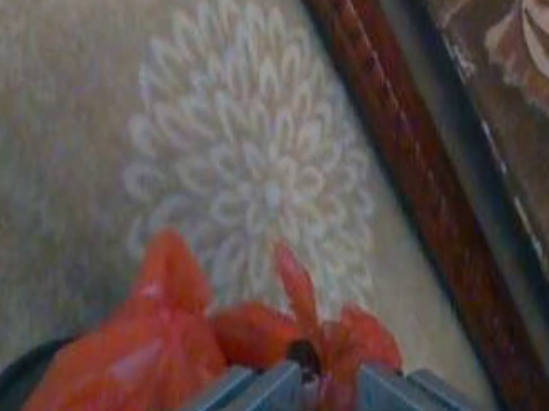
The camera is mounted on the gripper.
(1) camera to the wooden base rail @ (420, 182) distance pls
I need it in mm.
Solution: 822 millimeters.
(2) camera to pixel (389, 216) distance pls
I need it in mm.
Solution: 934 millimeters.
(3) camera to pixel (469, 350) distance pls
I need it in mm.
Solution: 1032 millimeters.
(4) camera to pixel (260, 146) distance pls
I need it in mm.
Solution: 770 millimeters.
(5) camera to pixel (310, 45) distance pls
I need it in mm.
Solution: 870 millimeters.
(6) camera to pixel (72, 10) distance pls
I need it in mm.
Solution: 616 millimeters.
